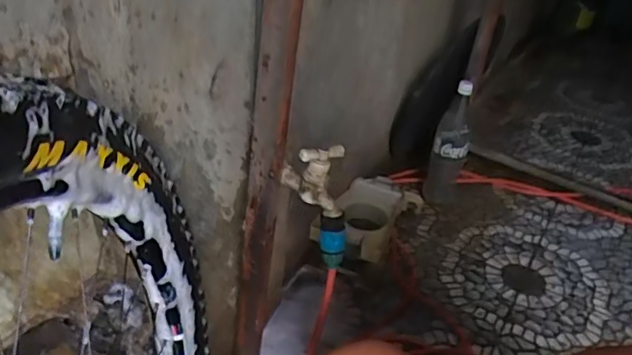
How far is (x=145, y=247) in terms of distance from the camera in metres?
0.499

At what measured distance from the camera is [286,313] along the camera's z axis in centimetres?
101.9

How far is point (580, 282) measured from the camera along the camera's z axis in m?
1.161

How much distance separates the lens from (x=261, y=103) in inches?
23.64

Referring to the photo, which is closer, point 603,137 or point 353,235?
point 353,235

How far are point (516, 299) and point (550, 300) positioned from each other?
0.241 feet

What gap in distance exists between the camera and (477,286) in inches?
44.87

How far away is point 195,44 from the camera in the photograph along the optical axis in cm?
54.8

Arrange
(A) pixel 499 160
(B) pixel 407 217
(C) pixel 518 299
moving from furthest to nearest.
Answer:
1. (A) pixel 499 160
2. (B) pixel 407 217
3. (C) pixel 518 299

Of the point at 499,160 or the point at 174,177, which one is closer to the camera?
the point at 174,177

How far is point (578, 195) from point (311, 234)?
811 millimetres

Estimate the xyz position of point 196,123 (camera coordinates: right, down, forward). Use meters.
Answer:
(-0.135, -0.061, 0.595)

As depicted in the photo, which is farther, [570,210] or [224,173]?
[570,210]

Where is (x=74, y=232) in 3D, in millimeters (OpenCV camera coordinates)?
(-272, 62, 597)

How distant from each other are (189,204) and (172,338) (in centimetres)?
15.7

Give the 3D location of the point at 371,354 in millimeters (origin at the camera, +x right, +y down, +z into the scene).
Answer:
(54, 171, 509)

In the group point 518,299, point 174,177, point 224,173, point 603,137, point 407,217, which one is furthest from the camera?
point 603,137

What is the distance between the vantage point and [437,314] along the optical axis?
1059mm

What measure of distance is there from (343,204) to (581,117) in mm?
1150

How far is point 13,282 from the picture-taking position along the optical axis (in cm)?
54.3

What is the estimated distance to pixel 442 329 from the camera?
103.5 cm

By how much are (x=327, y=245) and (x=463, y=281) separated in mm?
575

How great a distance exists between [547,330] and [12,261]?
3.086ft
